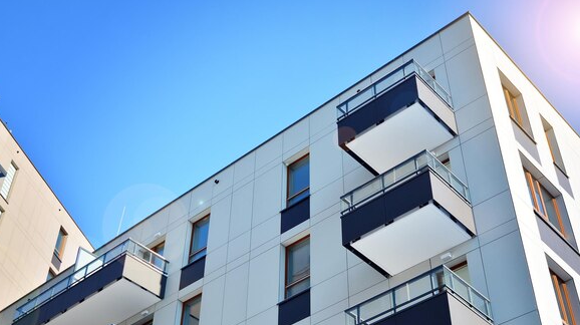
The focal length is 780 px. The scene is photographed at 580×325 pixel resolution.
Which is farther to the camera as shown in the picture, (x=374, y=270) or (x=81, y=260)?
(x=81, y=260)

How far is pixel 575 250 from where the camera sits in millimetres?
20142

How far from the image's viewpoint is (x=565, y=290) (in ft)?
62.3

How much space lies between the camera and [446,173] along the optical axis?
18795mm

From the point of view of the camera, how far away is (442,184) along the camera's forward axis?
18339 mm

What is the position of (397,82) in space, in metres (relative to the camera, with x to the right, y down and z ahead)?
(2.93, -2.17, 21.11)

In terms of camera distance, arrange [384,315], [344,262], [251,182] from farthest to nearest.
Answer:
[251,182], [344,262], [384,315]

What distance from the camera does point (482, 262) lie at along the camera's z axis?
17571 mm

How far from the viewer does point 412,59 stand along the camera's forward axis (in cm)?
2112

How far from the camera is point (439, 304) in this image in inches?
624

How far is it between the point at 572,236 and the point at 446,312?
6.78 m

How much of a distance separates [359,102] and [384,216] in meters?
4.44

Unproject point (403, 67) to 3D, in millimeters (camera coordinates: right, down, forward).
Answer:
(3114, -2592, 21256)

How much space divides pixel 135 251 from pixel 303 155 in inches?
256

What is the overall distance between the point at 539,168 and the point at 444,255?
4.39m

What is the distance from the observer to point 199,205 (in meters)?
27.6

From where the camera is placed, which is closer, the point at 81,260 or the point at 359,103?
the point at 359,103

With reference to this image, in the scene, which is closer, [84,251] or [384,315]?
[384,315]

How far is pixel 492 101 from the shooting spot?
2050cm

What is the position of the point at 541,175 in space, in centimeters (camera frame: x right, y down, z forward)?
(676, 34, 2093)

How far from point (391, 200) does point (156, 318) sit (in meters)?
10.6

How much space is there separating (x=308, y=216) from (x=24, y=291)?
24840mm

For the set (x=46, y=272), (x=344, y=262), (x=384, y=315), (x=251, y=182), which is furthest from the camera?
(x=46, y=272)
